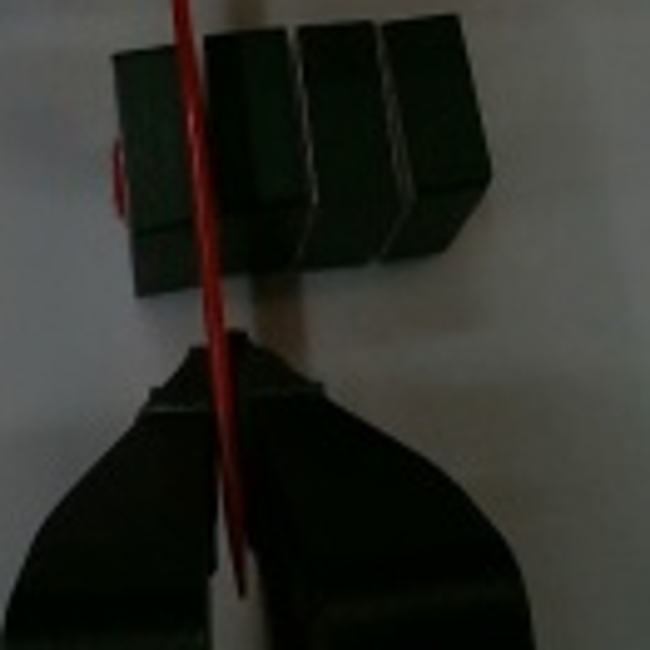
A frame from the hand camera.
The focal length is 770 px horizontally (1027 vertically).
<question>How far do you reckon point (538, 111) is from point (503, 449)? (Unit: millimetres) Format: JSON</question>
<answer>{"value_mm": 77}</answer>
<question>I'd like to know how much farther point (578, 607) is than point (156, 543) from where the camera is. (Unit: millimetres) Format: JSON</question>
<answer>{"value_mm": 118}</answer>
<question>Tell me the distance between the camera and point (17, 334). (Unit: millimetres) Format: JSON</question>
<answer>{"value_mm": 191}</answer>
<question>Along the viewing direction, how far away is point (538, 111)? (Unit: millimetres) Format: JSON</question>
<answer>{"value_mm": 231}</answer>
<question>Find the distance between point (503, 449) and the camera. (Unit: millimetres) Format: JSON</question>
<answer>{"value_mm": 205}</answer>
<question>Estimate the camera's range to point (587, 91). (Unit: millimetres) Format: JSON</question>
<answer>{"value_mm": 235}</answer>
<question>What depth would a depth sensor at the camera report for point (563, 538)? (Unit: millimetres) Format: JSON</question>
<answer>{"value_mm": 202}</answer>
